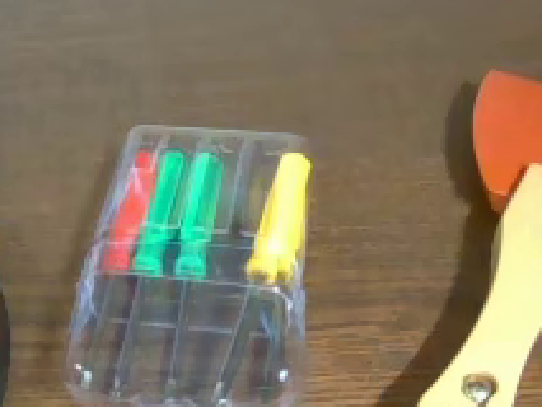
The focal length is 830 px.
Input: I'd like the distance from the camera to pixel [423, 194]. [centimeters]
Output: 32.3
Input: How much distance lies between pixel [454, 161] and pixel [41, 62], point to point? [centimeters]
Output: 18.8
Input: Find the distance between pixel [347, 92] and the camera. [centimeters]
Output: 36.7
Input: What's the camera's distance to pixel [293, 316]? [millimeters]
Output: 276
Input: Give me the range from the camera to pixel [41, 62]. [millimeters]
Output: 377
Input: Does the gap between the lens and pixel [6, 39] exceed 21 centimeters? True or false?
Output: True
